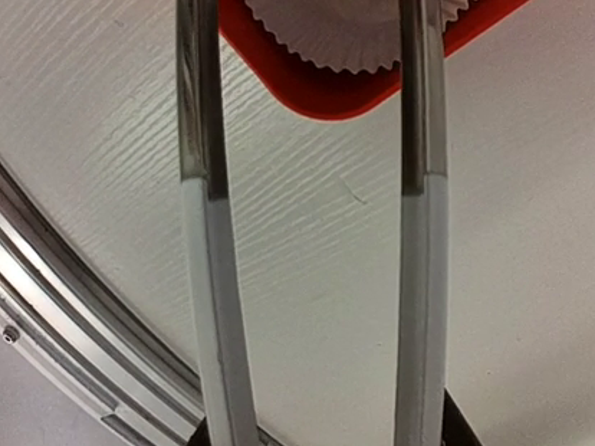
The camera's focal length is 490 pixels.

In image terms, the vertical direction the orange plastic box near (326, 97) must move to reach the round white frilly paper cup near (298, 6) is up.
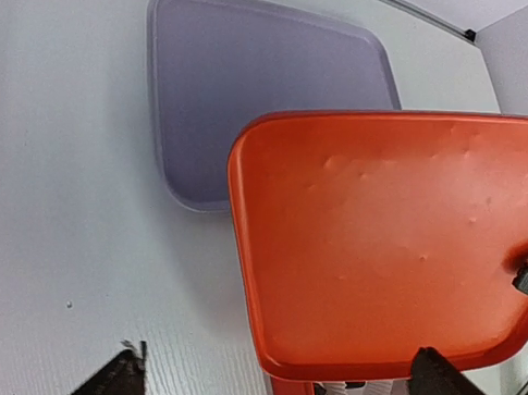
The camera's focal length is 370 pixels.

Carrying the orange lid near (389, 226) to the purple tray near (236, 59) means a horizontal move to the left in the frame.
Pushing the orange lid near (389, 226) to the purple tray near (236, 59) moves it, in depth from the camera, farther
